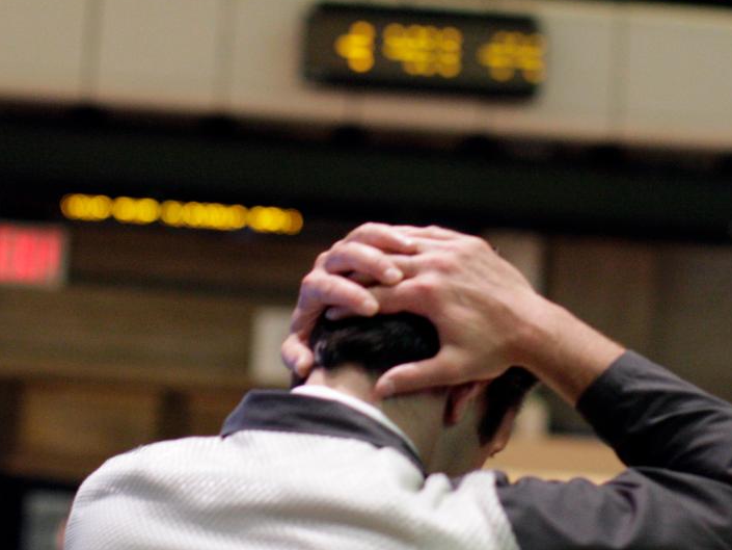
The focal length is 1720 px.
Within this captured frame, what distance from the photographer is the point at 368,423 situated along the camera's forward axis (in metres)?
1.45

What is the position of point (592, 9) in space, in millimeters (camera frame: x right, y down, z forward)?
(858, -1005, 6543)

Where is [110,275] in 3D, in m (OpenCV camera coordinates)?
(-1.04, 0.00, 6.99)

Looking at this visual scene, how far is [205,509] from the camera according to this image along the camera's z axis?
143 cm

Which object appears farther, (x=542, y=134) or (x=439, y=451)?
(x=542, y=134)

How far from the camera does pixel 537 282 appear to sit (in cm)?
712

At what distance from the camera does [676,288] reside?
725 cm

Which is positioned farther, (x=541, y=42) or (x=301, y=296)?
(x=541, y=42)

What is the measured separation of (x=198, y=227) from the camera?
680 cm

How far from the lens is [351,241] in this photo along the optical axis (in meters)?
1.50

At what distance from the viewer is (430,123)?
646 centimetres

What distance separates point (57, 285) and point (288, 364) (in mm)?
5453

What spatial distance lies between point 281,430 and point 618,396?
290mm

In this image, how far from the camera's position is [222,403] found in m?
7.18

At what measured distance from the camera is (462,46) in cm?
637

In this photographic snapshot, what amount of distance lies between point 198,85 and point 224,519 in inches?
200

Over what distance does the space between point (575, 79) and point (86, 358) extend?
7.33 ft

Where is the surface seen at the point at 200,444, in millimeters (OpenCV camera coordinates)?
(-144, 148, 1497)

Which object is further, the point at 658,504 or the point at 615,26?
the point at 615,26

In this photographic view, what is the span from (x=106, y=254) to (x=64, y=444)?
815 millimetres

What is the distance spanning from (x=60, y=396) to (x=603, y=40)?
2.64 m
